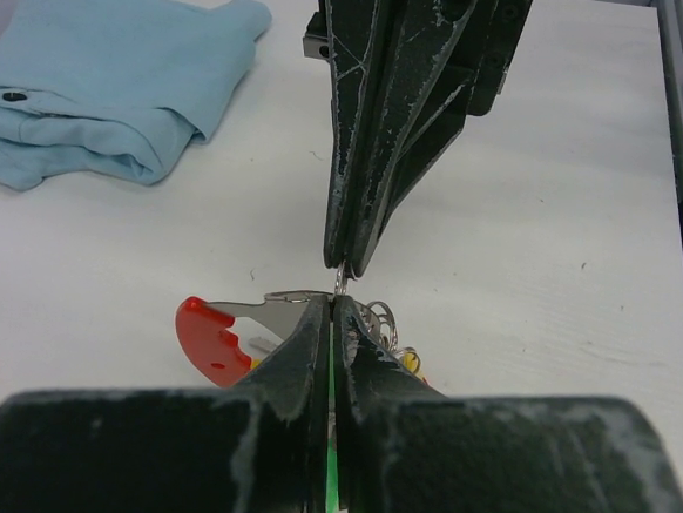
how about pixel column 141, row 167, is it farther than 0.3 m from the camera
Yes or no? Yes.
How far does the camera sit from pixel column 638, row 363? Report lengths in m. Approximately 0.299 m.
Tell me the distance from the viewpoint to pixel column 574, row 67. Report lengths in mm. Approximately 487 mm.
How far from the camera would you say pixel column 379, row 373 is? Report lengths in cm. Approximately 8.6 cm.
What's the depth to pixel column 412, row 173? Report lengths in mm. Approximately 163 mm.
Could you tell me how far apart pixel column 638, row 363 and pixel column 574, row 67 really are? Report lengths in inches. Approximately 13.3 in.
